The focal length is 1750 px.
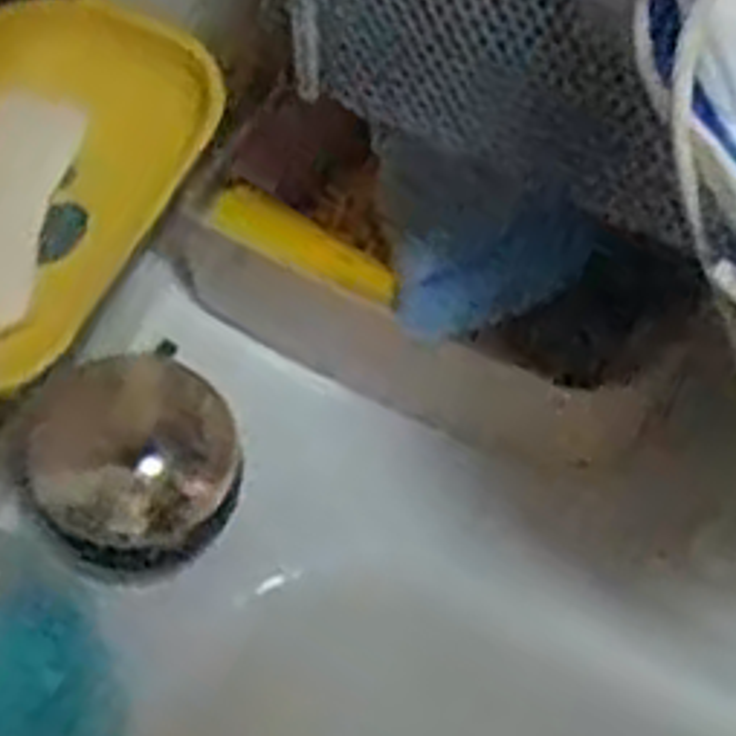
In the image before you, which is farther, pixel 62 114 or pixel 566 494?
pixel 566 494

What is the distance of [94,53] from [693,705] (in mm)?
298

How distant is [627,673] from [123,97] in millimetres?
263

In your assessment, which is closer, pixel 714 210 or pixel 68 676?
pixel 714 210

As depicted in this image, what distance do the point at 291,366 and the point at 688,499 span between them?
0.161 metres

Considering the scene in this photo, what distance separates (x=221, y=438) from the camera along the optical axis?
2.046 ft

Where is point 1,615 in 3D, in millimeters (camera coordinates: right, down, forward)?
(-111, 75, 531)

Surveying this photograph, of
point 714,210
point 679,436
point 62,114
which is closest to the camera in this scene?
point 714,210

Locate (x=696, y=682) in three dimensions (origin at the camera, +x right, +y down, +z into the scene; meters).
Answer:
(0.115, 0.110, 0.606)

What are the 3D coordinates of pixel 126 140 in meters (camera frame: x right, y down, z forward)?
(-0.072, -0.068, 0.526)

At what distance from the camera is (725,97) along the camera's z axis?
383mm

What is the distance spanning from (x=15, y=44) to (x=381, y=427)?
0.218 m

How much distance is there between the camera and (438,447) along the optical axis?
0.662m

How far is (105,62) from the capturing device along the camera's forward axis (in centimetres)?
52.5

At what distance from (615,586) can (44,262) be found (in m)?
0.246

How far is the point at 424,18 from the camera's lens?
0.487m

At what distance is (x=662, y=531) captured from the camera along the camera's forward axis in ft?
2.073

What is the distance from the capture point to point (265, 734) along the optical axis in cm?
63.3

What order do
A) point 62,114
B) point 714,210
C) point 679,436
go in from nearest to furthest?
point 714,210 → point 62,114 → point 679,436

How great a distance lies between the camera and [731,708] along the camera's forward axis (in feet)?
1.973

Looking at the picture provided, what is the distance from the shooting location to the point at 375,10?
0.492m

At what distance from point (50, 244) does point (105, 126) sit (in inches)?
1.55

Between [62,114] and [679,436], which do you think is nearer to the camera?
[62,114]
